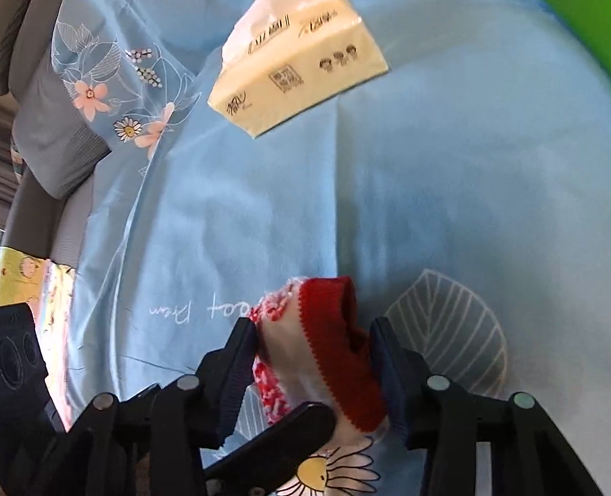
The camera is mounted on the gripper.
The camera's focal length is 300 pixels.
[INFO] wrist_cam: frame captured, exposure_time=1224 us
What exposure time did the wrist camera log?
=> 1224 us
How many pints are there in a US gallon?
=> There are 8 pints in a US gallon.
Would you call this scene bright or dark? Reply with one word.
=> Bright
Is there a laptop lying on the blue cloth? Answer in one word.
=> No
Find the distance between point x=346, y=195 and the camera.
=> Roughly 15.8 centimeters.
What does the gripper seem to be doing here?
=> Handling a red and white cloth item
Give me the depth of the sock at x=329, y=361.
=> Roughly 10.2 centimeters.
